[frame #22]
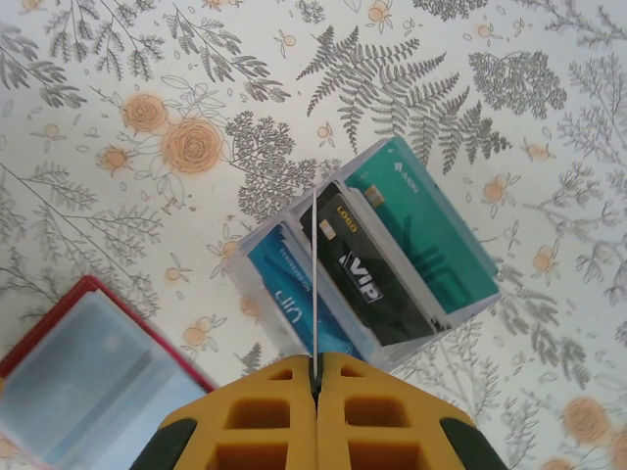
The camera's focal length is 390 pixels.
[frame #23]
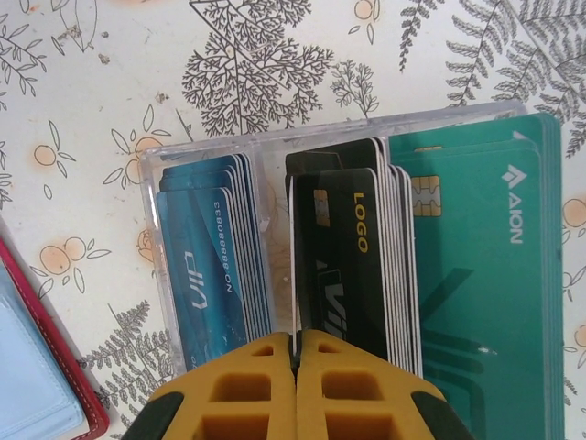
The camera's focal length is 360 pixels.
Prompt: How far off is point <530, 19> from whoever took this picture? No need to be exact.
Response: 6 inches

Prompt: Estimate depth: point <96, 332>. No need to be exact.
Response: 6 inches

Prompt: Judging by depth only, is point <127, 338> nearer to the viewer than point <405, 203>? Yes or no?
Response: no

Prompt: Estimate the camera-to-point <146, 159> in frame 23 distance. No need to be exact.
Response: 6 inches

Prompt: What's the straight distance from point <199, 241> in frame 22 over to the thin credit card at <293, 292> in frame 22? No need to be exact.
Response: 3 inches

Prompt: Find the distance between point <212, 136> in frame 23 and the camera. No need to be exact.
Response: 6 inches

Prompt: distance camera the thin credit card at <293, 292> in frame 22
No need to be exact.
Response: 9 inches

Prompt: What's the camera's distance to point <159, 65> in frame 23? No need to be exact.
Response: 6 inches

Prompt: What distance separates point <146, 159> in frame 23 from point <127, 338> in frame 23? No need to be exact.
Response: 3 inches

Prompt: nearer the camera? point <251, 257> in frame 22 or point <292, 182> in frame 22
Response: point <251, 257> in frame 22

